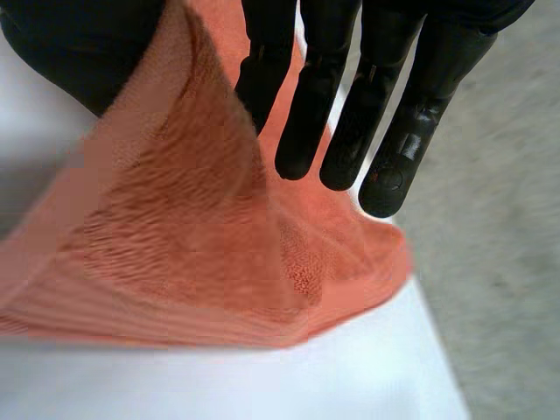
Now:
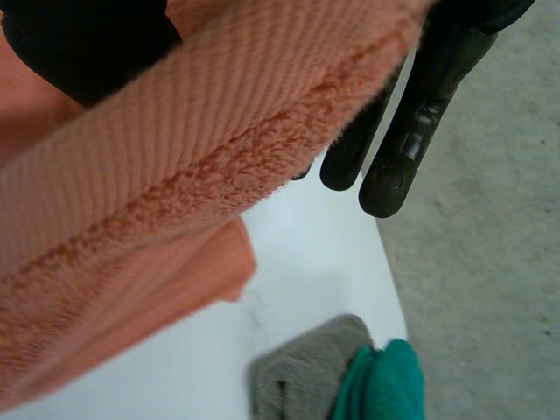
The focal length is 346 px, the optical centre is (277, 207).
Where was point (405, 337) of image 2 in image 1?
out of view
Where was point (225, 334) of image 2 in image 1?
out of view
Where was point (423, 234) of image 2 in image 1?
[486, 320]
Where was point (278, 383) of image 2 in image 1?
out of view
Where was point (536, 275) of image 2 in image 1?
out of view
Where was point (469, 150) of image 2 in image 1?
[533, 222]
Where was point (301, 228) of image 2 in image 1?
[359, 333]
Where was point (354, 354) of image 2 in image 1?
out of view
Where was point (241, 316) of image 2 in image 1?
out of view
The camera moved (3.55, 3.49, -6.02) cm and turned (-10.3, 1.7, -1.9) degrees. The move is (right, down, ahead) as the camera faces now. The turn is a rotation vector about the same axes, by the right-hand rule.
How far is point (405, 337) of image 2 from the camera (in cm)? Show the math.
In image 1: out of view, so can't triangulate
Depth ≈ 61.8 cm
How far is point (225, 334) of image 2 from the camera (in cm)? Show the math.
In image 1: out of view, so can't triangulate
Depth ≈ 26.4 cm
